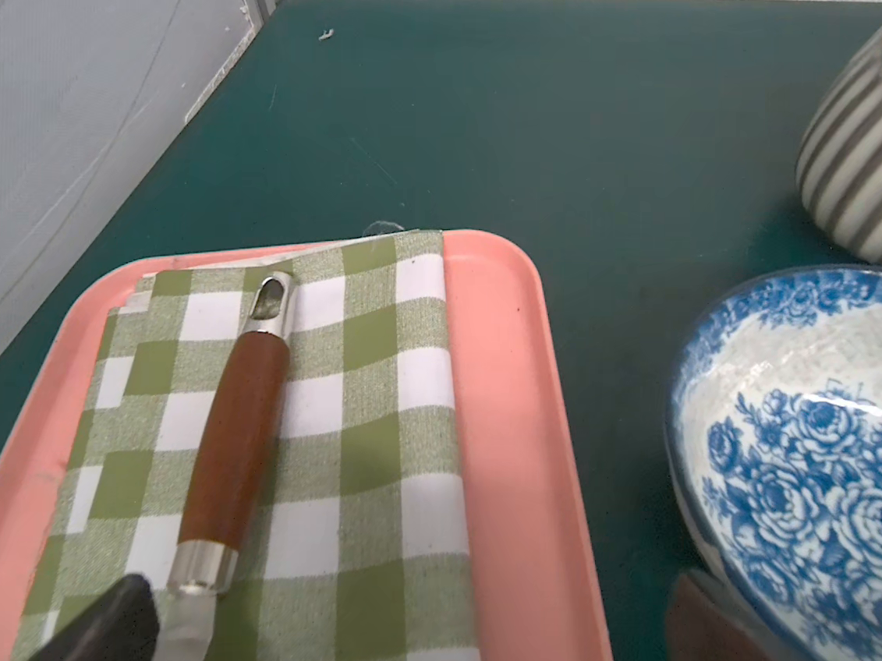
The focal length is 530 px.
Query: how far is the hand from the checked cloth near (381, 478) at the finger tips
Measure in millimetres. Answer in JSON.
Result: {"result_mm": 91}
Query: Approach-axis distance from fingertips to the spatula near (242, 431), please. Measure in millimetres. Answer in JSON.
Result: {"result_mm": 89}
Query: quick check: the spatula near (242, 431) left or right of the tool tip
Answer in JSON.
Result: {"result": "left"}
